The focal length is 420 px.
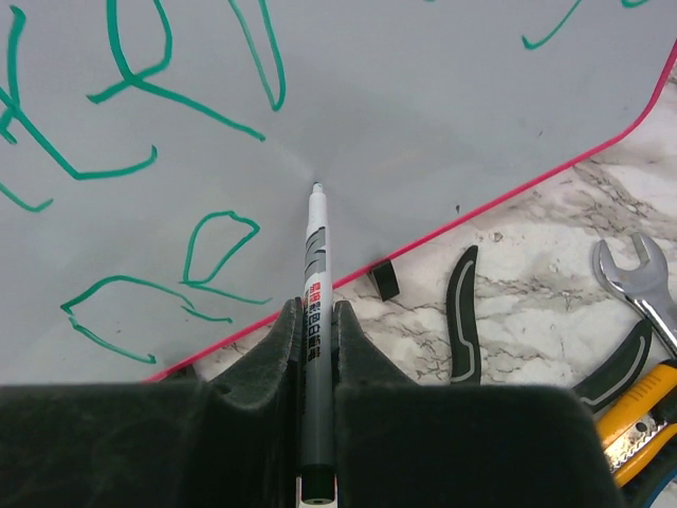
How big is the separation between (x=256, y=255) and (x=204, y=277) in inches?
1.11

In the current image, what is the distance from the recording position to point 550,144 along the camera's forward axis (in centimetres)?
24.6

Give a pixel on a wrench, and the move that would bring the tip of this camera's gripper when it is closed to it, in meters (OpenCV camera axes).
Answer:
[633,273], offset (0.195, -0.009, 0.117)

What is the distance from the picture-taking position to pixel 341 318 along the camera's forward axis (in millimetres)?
126

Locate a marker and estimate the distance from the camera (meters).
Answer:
(314, 259), 0.155 meters

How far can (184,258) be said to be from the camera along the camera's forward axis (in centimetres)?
19.5

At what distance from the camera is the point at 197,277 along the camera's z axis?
207 millimetres

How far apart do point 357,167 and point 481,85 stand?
0.07 meters

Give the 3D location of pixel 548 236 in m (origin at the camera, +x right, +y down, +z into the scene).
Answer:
(0.141, -0.014, 0.281)

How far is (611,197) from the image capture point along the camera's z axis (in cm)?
28.6

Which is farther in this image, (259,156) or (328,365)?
(259,156)

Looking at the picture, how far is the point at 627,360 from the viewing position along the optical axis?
0.25m

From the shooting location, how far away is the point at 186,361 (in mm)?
256

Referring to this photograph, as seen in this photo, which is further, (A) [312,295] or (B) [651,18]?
(B) [651,18]

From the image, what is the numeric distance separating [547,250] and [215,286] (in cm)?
21.6

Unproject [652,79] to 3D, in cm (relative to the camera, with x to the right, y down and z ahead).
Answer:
(18.1, -10.3, 23.9)

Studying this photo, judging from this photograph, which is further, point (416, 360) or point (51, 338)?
point (416, 360)

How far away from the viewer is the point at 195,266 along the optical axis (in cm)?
20.1
